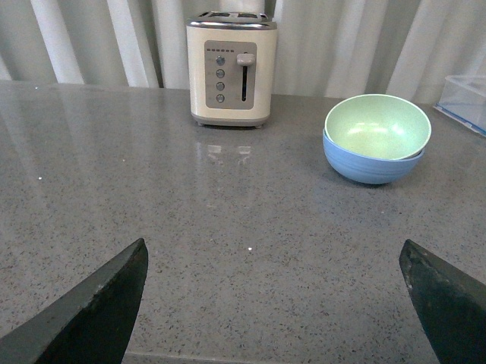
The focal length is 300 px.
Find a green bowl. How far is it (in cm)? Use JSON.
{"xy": [383, 127], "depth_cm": 44.8}
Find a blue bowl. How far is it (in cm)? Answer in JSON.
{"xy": [357, 167], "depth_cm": 37.9}
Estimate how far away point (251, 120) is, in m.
0.549
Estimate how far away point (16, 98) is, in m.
0.690
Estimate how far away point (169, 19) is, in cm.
69.5
